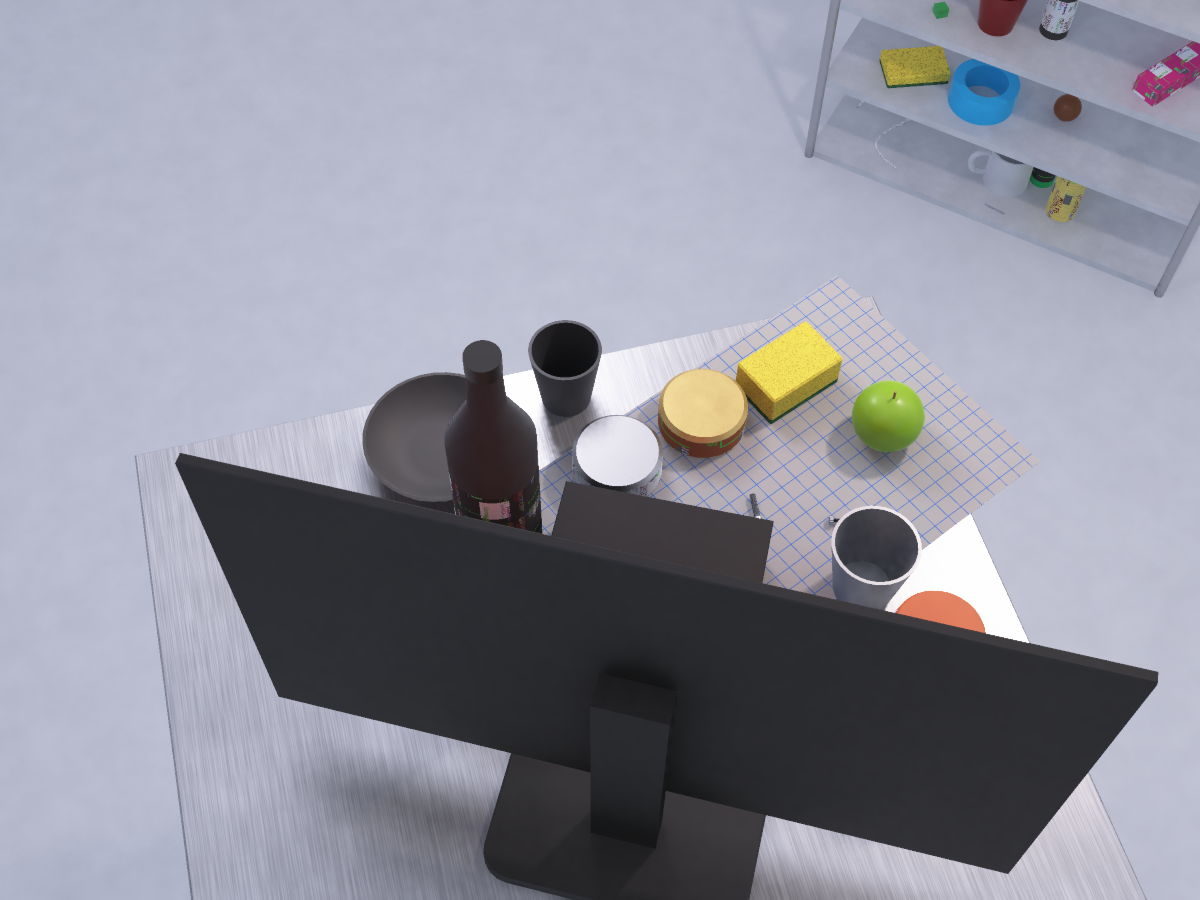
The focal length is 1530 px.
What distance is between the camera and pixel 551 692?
1.100 metres

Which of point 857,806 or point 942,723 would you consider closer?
point 942,723

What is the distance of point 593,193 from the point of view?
9.271 feet

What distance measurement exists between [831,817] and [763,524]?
275 mm

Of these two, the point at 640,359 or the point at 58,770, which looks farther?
the point at 58,770

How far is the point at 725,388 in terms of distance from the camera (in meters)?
1.465

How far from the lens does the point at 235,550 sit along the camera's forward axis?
3.376ft

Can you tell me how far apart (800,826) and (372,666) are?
392mm

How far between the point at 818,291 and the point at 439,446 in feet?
1.387

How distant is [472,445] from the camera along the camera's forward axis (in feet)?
4.008

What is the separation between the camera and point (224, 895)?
124.4 cm

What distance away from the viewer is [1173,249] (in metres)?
2.743

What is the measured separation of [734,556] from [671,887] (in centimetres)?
28.0

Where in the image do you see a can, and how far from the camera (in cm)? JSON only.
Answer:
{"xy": [702, 413], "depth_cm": 145.0}

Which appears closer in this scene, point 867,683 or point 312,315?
point 867,683

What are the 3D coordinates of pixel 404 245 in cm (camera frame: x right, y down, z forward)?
(-35.2, -36.8, 275.9)

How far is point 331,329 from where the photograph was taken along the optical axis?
2660 millimetres

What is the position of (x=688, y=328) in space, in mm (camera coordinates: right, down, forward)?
(154, -211, 2664)
